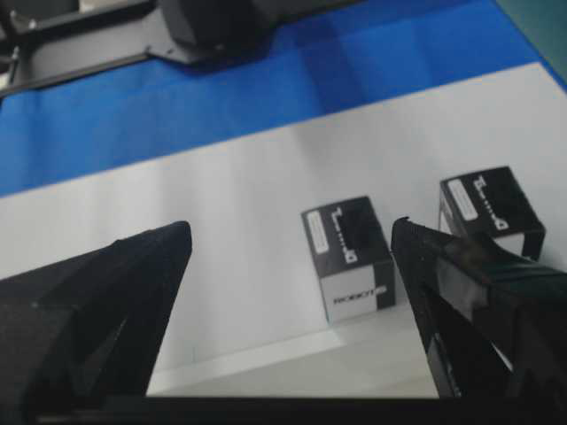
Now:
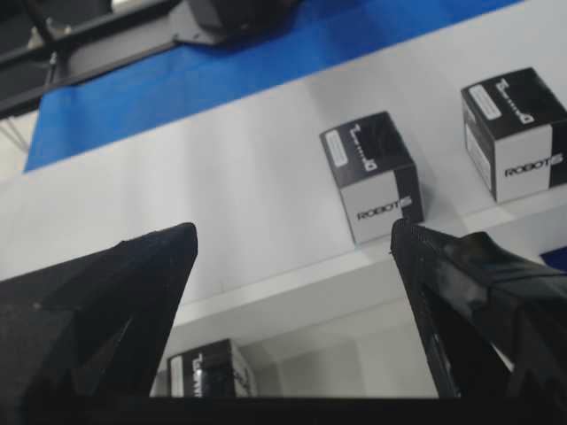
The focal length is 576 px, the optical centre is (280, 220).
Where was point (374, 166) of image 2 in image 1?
[354, 258]
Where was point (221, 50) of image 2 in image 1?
[194, 71]
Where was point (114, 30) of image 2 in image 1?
[82, 30]
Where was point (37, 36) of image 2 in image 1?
[1, 28]
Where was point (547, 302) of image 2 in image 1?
on the gripper
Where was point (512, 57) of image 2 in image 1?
[486, 133]
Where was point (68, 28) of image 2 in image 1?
[33, 23]
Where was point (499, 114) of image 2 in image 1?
[475, 215]
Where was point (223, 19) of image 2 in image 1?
[199, 38]
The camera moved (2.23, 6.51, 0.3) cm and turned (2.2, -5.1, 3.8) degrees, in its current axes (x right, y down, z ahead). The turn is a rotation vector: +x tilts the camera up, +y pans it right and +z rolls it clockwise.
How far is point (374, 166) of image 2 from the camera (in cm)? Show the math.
Same point in image 1: (354, 258)
Lens distortion: small
With the camera's turn undone = (354, 258) rotated by (-2.2, 5.1, -3.8) degrees = (410, 274)
Parallax in y = 274 − 166 = 108 px
Pixels from centre = 274 − 220 = 54 px
Depth = (focal length × move down − pixels from centre × move ahead) ÷ parallax = (576 × 6.51 − 54 × 0.3) ÷ 108 = (3749.76 − 16.2) ÷ 108 = 3733.56 ÷ 108 = 34.6 cm
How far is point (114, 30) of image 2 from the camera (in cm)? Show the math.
Same point in image 1: (82, 30)
Lens distortion: small
With the camera's turn undone = (82, 30) rotated by (-2.2, 5.1, -3.8) degrees = (129, 70)
Parallax in y = 70 − 30 = 40 px
Pixels from centre = 70 − 220 = -150 px
Depth = (focal length × move down − pixels from centre × move ahead) ÷ parallax = (576 × 6.51 − (-150) × 0.3) ÷ 40 = (3749.76 − (-45)) ÷ 40 = 3794.76 ÷ 40 = 94.9 cm
